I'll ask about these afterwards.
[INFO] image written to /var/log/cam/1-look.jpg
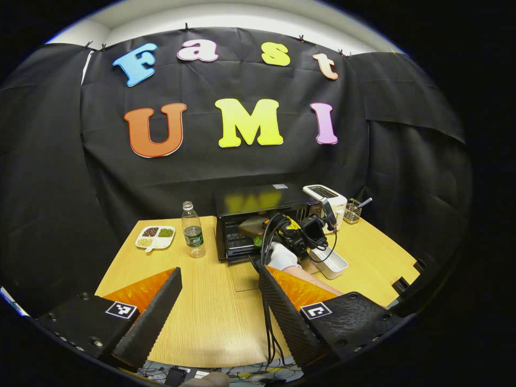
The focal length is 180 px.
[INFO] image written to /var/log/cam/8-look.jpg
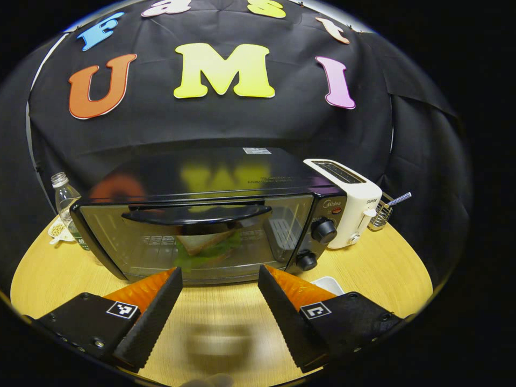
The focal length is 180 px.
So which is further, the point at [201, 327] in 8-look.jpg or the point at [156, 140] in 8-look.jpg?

point at [156, 140] in 8-look.jpg

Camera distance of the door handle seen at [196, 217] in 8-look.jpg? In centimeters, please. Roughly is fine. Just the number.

13

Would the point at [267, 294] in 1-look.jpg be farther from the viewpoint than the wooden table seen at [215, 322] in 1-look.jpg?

No

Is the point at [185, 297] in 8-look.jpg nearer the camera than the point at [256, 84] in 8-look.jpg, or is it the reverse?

point at [185, 297] in 8-look.jpg

